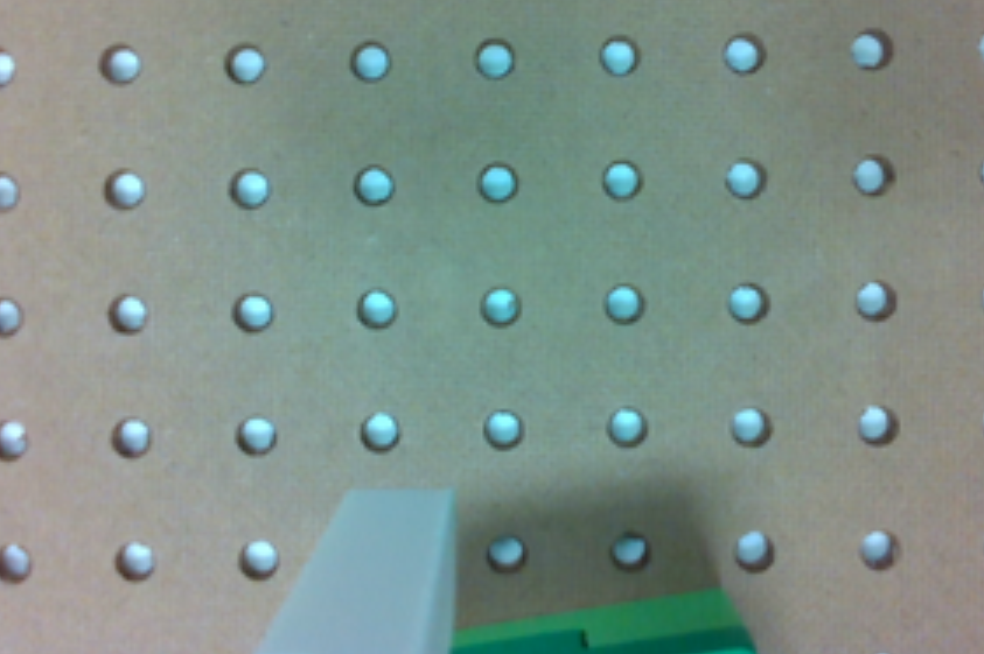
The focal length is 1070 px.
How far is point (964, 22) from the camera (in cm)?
21.0
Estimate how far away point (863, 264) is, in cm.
21.0
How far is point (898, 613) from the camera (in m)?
0.212
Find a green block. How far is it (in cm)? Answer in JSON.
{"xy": [614, 627], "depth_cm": 20.1}
